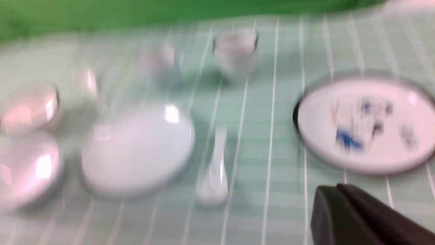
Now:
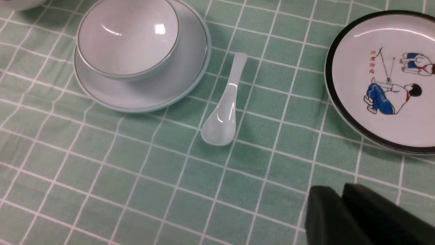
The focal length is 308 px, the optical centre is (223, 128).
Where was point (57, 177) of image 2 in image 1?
out of view
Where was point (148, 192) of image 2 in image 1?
out of view
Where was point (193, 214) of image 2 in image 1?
out of view
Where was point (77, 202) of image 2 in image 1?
out of view
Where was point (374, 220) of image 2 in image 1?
on the gripper
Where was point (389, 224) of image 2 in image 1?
on the gripper
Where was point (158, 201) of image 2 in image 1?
out of view
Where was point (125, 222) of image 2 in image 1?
out of view
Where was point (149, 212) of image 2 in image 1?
out of view
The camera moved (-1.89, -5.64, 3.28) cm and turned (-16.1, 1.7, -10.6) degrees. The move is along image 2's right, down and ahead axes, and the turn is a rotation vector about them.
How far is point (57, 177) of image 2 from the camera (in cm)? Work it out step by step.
Same point in image 1: out of view, so can't triangulate
Depth ≈ 37.4 cm
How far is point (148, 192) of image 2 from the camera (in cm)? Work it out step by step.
Same point in image 1: out of view, so can't triangulate
Depth ≈ 36.1 cm
